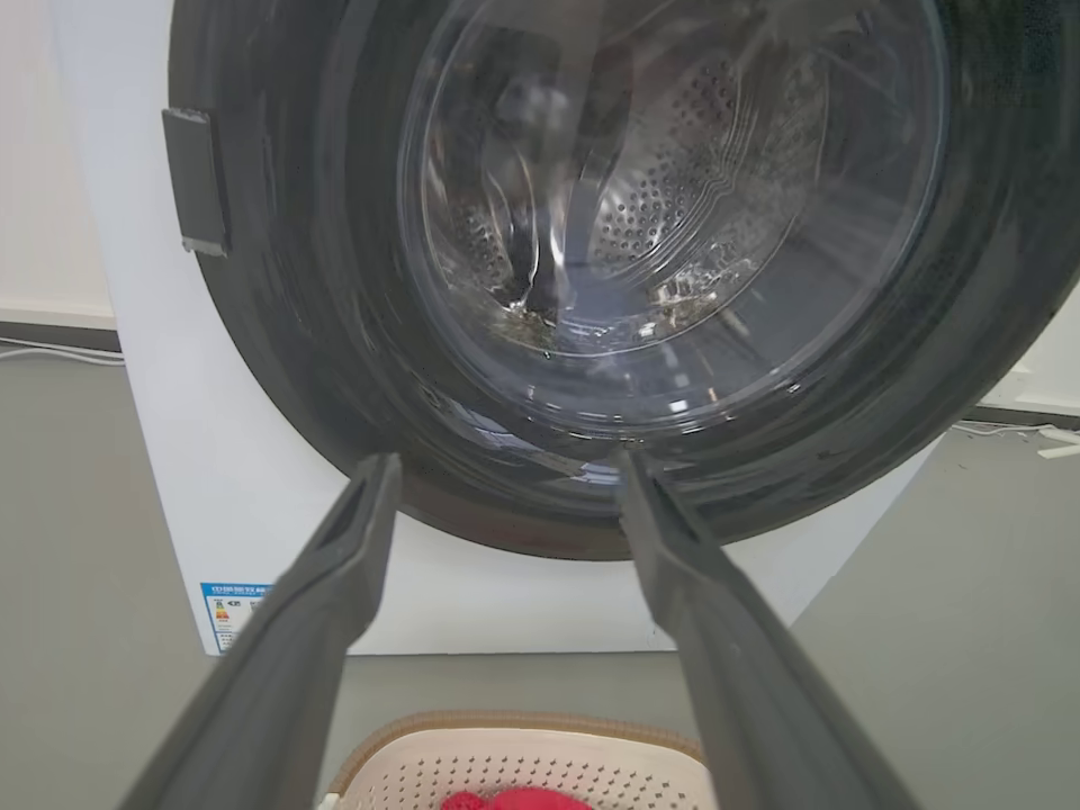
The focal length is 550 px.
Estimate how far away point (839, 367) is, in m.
0.354
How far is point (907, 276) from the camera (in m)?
0.322
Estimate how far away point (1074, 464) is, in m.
0.926
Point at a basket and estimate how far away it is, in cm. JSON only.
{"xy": [627, 766], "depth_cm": 36.5}
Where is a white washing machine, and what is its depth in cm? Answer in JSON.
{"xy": [516, 234], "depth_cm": 31.9}
